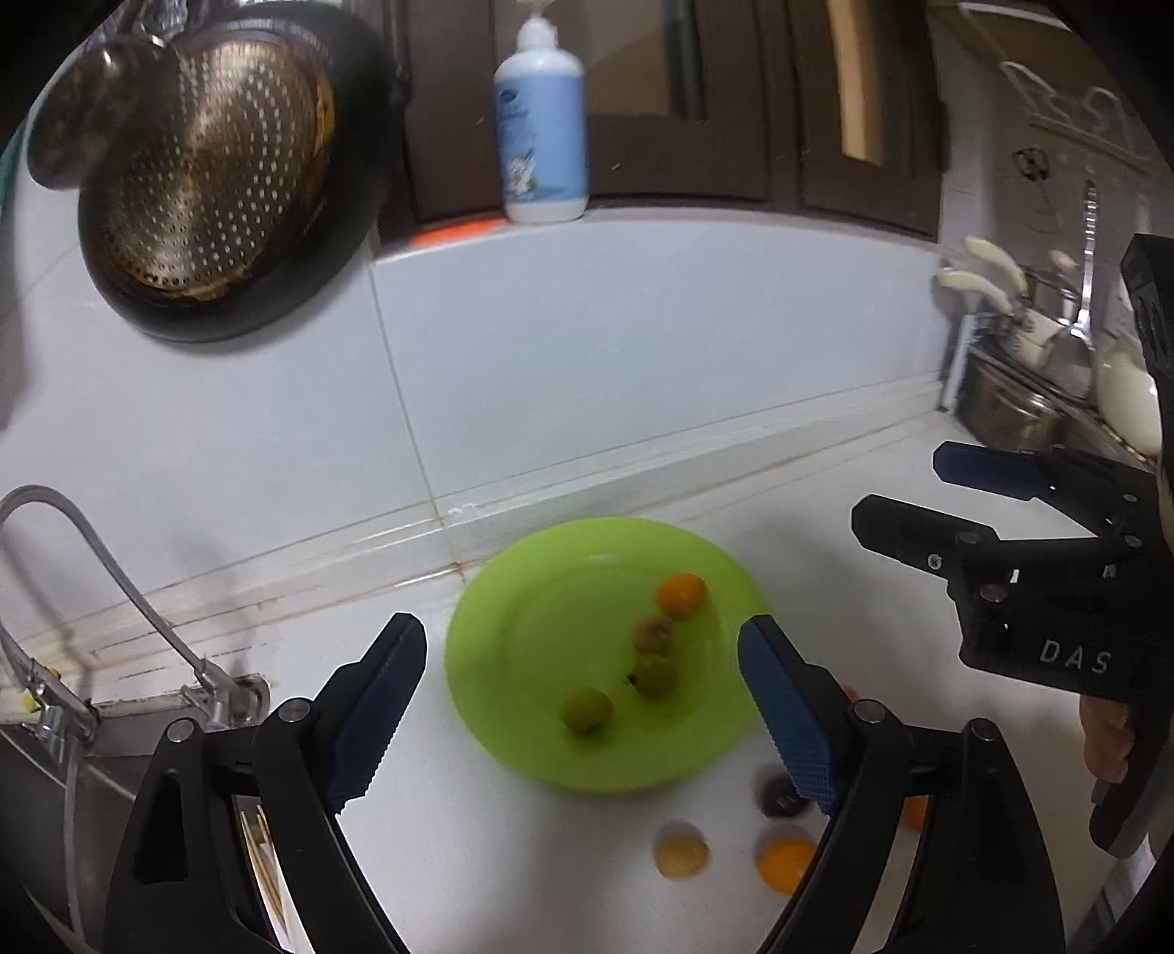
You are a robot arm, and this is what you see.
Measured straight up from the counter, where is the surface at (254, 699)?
About 0.0 centimetres.

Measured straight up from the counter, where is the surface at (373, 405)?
About 15.2 centimetres.

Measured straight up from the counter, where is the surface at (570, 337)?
About 16.6 centimetres.

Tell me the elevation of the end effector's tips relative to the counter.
About 15.8 centimetres.

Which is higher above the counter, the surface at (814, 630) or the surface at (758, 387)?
The surface at (758, 387).

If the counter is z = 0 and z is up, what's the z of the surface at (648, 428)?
About 7.3 centimetres.

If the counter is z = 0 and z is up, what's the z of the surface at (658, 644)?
About 2.5 centimetres.

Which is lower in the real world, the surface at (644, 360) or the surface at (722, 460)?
The surface at (722, 460).

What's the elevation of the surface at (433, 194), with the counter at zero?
About 28.4 centimetres.

